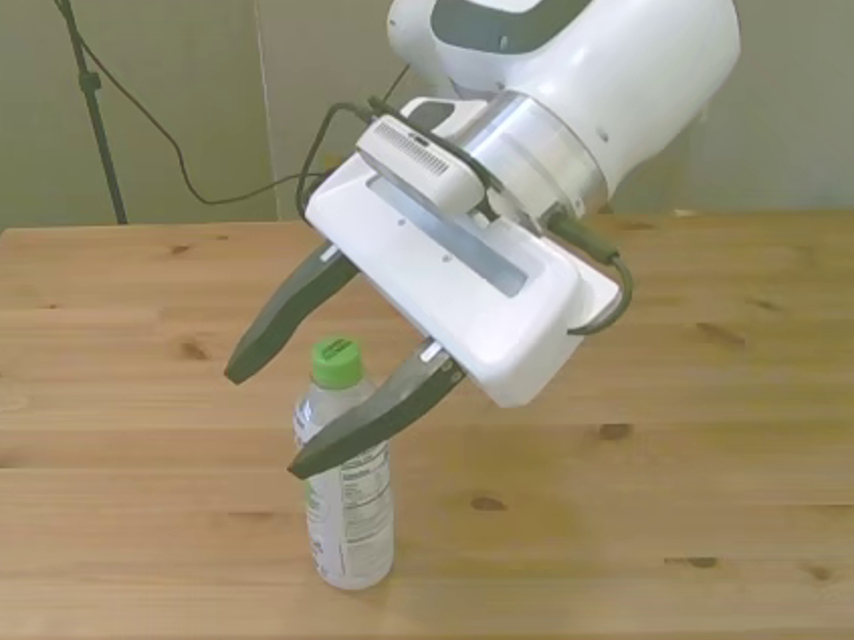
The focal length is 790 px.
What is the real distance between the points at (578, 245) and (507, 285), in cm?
4.5
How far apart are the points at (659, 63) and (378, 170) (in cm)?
16.8
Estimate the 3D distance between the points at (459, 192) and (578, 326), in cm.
9.4
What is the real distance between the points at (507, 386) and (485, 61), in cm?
20.1
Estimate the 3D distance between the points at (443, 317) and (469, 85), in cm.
17.5
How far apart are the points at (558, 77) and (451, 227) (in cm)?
9.6
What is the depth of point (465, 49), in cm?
46.6
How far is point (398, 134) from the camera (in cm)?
47.4
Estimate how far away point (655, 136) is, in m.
0.424
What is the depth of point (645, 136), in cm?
42.1
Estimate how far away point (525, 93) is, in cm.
42.0
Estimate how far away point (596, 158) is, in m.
0.409
